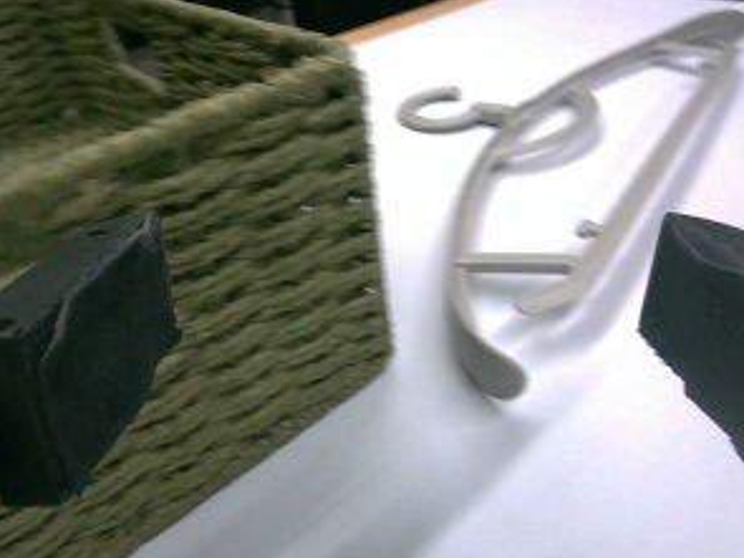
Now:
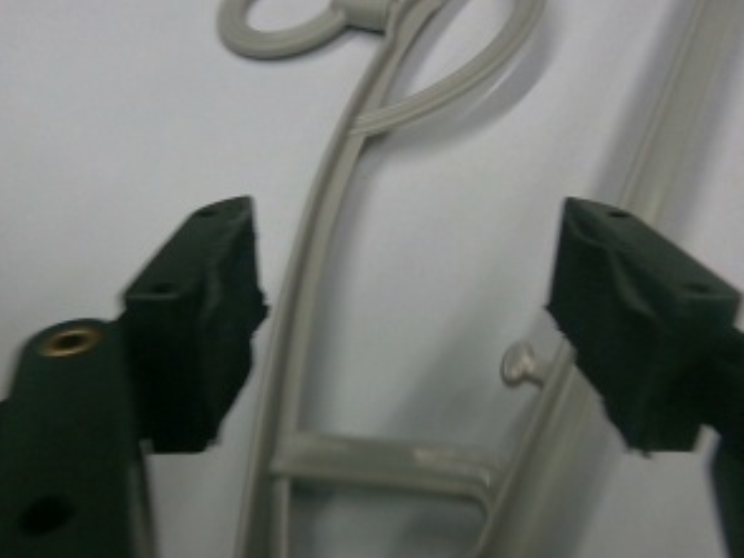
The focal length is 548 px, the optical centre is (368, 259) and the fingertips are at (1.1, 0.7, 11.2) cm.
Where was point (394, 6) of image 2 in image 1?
[508, 111]
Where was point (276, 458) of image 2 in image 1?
[459, 257]
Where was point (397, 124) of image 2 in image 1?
[511, 160]
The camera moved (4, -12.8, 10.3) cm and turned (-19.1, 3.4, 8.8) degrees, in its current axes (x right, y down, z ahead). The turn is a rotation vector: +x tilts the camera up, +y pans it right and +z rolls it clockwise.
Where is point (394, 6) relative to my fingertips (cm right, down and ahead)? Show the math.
Same point in image 1: (508, 111)
Lens distortion: small
With the camera's turn undone = (508, 111) rotated by (19.1, -3.4, -8.8) degrees = (451, -131)
Shift in y = -131 - 6 = -137 px
Pixels from centre = -131 - 259 = -390 px
Depth = (focal length * move down - pixels from centre * move ahead) / shift = (548 * (-12.8) - (-390) * 10.3) / (-137) = (-7014.4 - (-4017)) / (-137) = -2997.4 / (-137) = 21.9 cm
Right of the camera = (x - centre x) * depth / focal length = (394 - 368) * 21.9 / 548 = 1.0 cm
Down from the camera = (y - centre y) * depth / focal length = (6 - 259) * 21.9 / 548 = -10.1 cm
Offset = (right, down, depth) - fingertips = (1.0, -10.1, 21.9) - (1.1, 0.7, 11.2) = (-0.1, -10.8, 10.7) cm
Between the fingers? no
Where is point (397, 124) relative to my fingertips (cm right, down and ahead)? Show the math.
Same point in image 1: (511, 160)
Lens distortion: small
With the camera's turn undone = (511, 160) rotated by (19.1, -3.4, -8.8) degrees = (459, -67)
Shift in y = -67 - 124 = -191 px
Pixels from centre = -67 - 259 = -326 px
Depth = (focal length * move down - pixels from centre * move ahead) / shift = (548 * (-12.8) - (-326) * 10.3) / (-191) = (-7014.4 - (-3357.8)) / (-191) = -3656.6 / (-191) = 19.1 cm
Right of the camera = (x - centre x) * depth / focal length = (397 - 368) * 19.1 / 548 = 1.0 cm
Down from the camera = (y - centre y) * depth / focal length = (124 - 259) * 19.1 / 548 = -4.7 cm
Offset = (right, down, depth) - fingertips = (1.0, -4.7, 19.1) - (1.1, 0.7, 11.2) = (-0.1, -5.4, 7.9) cm
Between the fingers? no
